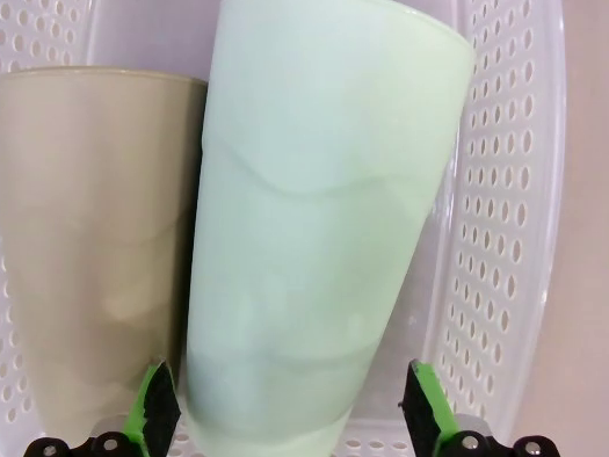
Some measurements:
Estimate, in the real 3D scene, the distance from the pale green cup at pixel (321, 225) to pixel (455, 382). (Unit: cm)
Somewhere around 9.8 cm.
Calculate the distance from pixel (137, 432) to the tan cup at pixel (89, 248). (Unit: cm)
Around 5.5 cm, point to point.
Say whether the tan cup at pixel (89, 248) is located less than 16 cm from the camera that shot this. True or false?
True
